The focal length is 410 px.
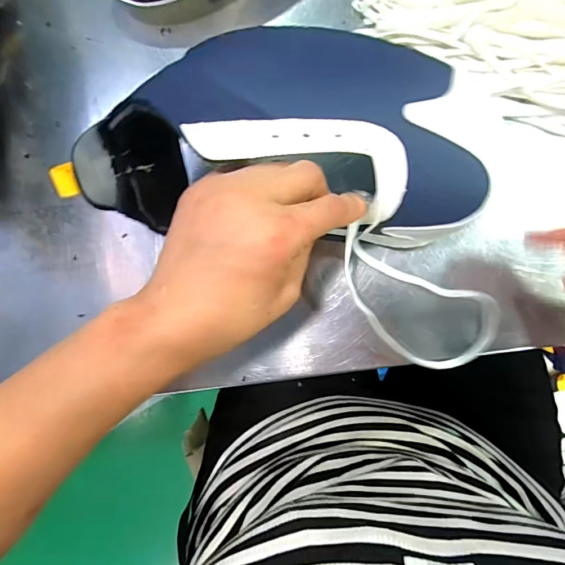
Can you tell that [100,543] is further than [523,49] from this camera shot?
Yes

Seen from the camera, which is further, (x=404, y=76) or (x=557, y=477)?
(x=557, y=477)

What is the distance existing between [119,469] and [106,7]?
0.653 m

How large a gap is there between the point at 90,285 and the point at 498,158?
1.116 ft

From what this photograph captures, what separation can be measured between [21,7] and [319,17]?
0.864ft

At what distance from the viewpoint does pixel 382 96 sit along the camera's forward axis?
0.743 ft

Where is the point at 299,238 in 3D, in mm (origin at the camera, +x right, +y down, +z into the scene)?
(8, -21, 190)

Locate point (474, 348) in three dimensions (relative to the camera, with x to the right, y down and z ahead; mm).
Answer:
(142, 48, 300)

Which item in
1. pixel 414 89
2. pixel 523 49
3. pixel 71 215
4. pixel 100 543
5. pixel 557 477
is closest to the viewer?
pixel 414 89

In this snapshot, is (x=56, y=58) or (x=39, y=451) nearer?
(x=39, y=451)

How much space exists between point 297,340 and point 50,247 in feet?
0.732

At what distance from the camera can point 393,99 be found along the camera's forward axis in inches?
8.86

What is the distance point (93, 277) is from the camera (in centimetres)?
34.0

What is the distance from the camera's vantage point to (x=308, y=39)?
0.777ft

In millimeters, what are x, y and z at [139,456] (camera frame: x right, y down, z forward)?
(-246, 298, 698)

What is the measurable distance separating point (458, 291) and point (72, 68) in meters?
0.366

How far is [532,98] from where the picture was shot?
288 millimetres

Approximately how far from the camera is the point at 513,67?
0.952ft

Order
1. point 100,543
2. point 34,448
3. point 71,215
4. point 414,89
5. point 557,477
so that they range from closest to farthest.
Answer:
point 34,448, point 414,89, point 71,215, point 557,477, point 100,543

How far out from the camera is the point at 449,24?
292 mm

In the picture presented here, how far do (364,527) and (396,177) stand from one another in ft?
0.568

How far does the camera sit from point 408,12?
300 millimetres

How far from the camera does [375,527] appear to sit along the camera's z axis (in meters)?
0.171
